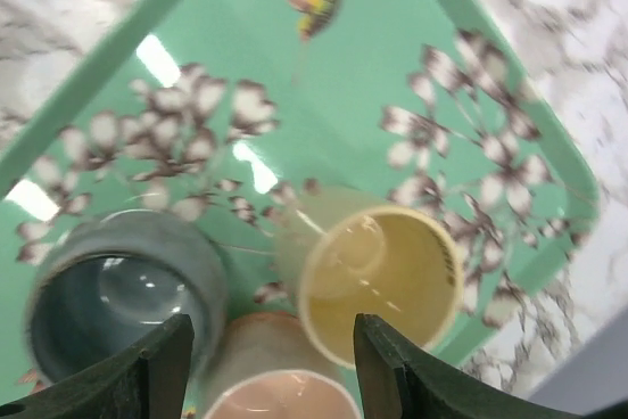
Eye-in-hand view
gripper pushed 10 centimetres where it points... still short of the green tray at (394, 93)?
yes
How much does the wrist need to advance for the fingertips to be even with the grey cup at (125, 270) in centimeters? Just the number.
9.3
In which direction and by how much should the end effector translate sideways to align with the yellow cup at (355, 253) in centimeters? Just the number. Count right as positive.
4.9
